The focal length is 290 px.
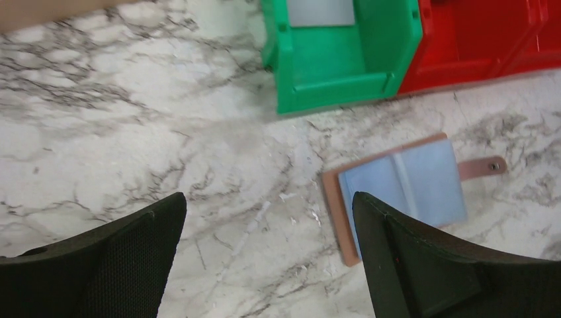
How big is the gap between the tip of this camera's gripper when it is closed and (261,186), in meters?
0.135

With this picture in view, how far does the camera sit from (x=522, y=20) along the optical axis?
0.261m

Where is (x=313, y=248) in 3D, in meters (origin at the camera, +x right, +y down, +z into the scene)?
(0.032, 0.089, 0.297)

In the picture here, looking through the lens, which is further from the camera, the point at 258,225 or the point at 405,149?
the point at 405,149

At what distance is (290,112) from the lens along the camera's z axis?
0.289 m

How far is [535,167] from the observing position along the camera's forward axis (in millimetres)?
360

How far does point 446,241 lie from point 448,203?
0.288 meters

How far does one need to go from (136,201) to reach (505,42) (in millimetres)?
382

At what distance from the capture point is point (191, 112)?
0.268 m

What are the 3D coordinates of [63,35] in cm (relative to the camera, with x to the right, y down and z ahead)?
(-18.8, -10.9, 24.3)

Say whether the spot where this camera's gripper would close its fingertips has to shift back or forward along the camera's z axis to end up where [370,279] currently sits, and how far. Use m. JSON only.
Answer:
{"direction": "back", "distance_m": 0.026}

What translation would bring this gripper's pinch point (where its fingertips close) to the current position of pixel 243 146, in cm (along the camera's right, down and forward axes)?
(-3.2, -3.5, 13.0)

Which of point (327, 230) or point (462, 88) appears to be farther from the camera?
point (462, 88)

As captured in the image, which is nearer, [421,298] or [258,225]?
[421,298]

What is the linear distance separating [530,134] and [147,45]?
45.1 cm

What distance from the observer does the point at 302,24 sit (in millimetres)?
284

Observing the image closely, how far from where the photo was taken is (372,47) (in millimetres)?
283

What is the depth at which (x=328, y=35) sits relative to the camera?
0.962 ft

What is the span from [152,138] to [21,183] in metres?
0.111

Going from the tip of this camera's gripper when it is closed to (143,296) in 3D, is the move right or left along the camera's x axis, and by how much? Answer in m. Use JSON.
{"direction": "left", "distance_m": 0.043}

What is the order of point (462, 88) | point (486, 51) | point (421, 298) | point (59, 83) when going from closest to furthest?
point (421, 298) < point (59, 83) < point (486, 51) < point (462, 88)

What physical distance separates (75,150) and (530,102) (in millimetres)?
509

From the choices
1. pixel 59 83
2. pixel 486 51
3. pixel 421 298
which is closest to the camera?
pixel 421 298

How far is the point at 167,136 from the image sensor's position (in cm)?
26.4

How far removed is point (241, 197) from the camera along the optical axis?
280 millimetres

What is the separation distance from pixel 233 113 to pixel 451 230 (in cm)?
28.3

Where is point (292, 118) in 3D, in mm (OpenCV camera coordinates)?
(9, -45, 289)
